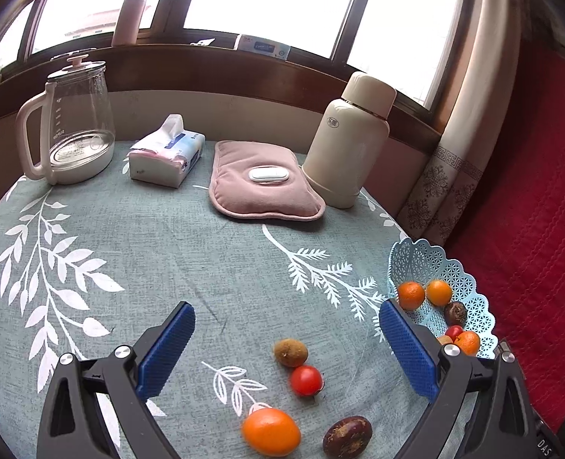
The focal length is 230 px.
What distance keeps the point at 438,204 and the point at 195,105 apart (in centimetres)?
94.2

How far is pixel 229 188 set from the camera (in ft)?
1.04

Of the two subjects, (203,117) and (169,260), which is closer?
(169,260)

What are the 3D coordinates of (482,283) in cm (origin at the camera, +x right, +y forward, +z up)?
(89.6, 72.6, -23.5)

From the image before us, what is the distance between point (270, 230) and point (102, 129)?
0.34 m

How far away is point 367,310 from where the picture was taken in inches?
9.94

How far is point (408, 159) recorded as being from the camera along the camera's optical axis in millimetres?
806

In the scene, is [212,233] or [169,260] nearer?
[169,260]

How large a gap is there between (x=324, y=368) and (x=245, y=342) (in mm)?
77

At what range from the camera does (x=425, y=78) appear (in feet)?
2.31

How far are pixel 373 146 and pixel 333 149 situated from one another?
0.07 metres

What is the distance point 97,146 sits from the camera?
0.28m

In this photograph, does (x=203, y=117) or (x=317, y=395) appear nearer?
(x=317, y=395)

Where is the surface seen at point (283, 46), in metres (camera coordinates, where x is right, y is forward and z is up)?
(0.000, 0.432, 0.443)

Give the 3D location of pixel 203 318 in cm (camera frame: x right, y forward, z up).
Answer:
(-7.2, 19.1, -8.0)

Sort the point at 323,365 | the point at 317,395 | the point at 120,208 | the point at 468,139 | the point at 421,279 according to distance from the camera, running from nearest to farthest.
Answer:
the point at 317,395 < the point at 323,365 < the point at 120,208 < the point at 421,279 < the point at 468,139

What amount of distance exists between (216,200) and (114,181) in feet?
0.59

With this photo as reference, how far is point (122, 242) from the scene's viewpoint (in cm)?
21.7

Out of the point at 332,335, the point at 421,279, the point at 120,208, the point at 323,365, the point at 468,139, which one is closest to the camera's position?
the point at 323,365

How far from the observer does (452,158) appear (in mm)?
705

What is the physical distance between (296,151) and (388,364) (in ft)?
1.90

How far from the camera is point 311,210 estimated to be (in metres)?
0.34

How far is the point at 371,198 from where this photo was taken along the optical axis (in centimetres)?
52.1
